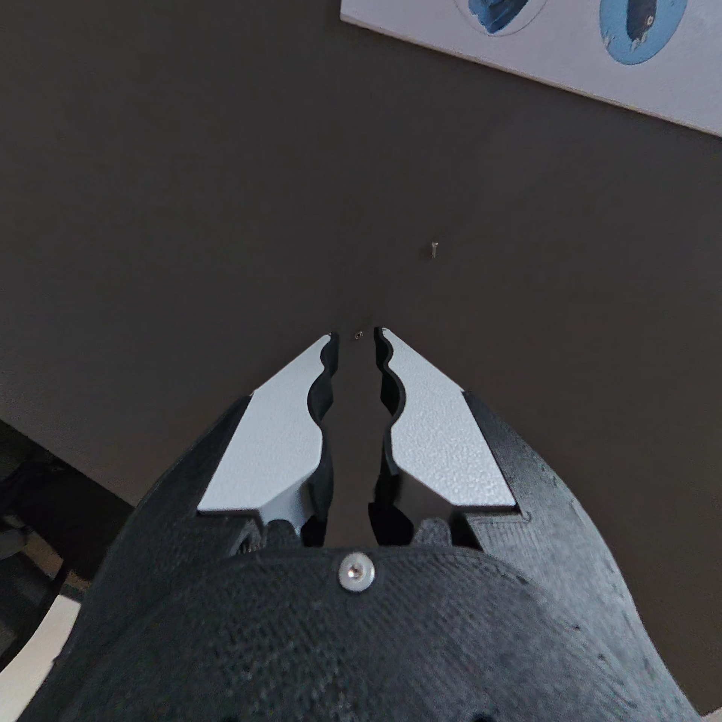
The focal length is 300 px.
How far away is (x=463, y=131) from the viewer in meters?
0.13

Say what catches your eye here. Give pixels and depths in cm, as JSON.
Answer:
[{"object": "tiny screw", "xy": [358, 334], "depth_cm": 16.1}]

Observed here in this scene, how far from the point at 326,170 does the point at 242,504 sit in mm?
131

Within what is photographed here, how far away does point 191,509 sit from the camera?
64 millimetres

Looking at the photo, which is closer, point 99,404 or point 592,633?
point 592,633

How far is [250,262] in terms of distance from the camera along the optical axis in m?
0.14

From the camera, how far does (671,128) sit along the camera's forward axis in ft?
0.48

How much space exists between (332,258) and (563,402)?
0.18 m

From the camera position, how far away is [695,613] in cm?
35.1

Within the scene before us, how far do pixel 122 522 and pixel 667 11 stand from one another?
54.92 inches

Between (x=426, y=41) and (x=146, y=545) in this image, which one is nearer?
(x=146, y=545)

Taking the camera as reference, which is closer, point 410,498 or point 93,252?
point 410,498

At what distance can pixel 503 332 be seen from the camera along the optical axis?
0.17 meters

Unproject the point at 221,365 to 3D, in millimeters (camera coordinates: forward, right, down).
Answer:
(156, -72, 2)

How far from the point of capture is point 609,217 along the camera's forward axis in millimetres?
158

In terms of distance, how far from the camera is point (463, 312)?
0.17 metres

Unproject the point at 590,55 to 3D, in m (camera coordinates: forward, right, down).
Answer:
(0.129, 0.098, -0.130)

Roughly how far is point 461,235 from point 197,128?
122 mm
